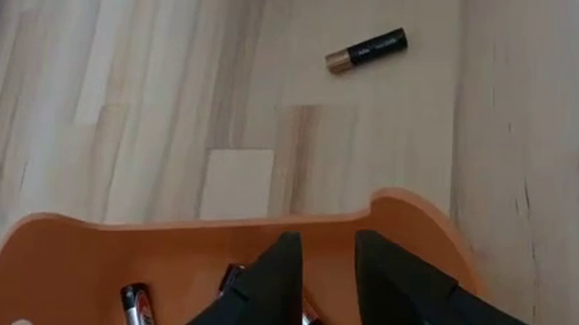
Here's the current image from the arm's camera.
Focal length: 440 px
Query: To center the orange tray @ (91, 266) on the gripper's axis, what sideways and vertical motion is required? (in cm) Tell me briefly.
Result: It's 11.0 cm to the left and 6.7 cm down.
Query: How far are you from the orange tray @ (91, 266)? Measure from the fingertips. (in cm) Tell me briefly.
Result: Roughly 16.3 cm.
